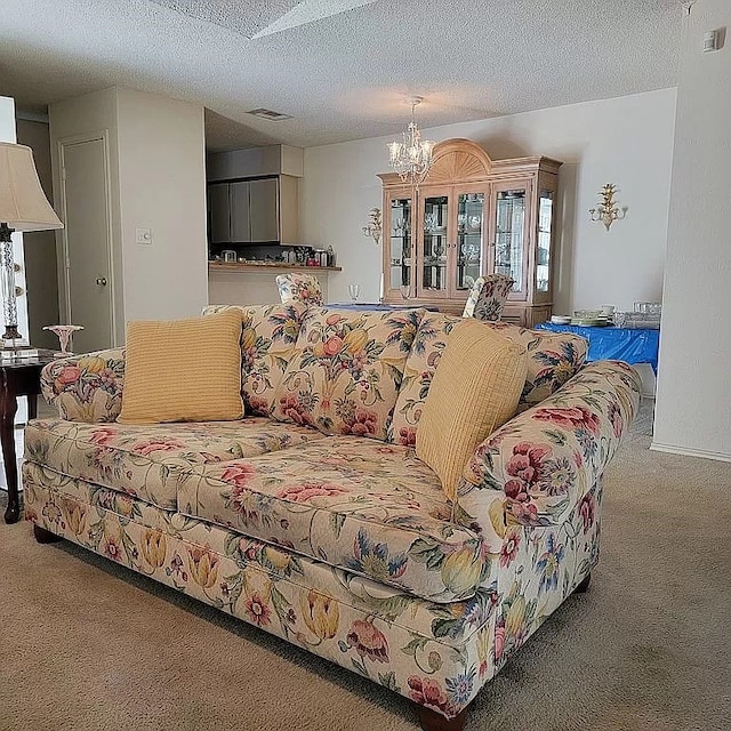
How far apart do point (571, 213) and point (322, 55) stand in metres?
2.47

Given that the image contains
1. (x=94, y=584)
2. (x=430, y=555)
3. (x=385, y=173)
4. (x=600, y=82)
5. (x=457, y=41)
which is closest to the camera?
(x=430, y=555)

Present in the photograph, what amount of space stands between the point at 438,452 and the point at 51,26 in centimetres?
349

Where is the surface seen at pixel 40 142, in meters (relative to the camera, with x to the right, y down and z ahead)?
(-2.89, -1.99, 6.15)

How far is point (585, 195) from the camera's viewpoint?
5.57m

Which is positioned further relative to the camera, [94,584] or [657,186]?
[657,186]

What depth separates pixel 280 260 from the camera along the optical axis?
24.2 ft

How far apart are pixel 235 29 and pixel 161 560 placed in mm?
3072

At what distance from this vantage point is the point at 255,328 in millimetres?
2668

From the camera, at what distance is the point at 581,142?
5535 millimetres

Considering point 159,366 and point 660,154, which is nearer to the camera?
point 159,366

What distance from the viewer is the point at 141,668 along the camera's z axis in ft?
5.52

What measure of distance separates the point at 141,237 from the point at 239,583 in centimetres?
409

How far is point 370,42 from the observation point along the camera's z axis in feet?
13.4

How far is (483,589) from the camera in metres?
1.45

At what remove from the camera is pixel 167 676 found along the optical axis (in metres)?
1.65

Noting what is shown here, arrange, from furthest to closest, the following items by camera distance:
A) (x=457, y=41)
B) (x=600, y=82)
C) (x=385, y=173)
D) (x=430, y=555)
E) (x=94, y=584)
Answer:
(x=385, y=173)
(x=600, y=82)
(x=457, y=41)
(x=94, y=584)
(x=430, y=555)

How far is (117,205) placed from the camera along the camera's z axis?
5.17 metres

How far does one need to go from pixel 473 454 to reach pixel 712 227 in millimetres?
2622

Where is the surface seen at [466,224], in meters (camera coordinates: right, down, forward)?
(0.85, -1.19, 5.84)

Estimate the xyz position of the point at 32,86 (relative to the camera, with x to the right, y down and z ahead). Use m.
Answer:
(-2.44, -2.04, 5.06)

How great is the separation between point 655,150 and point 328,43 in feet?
8.67

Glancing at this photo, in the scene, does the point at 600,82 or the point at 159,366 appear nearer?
the point at 159,366
